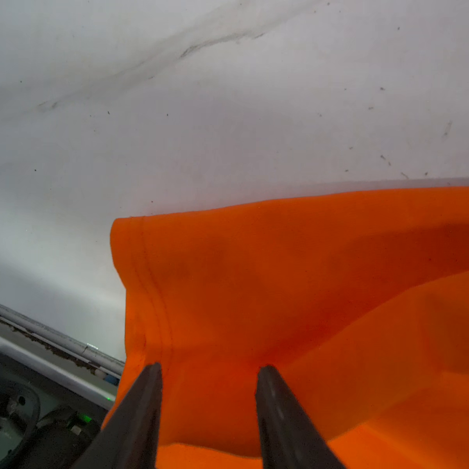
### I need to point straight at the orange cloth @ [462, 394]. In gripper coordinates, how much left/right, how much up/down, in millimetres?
112mm to the right / 27mm down

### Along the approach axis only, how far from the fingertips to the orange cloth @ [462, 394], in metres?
About 0.012m

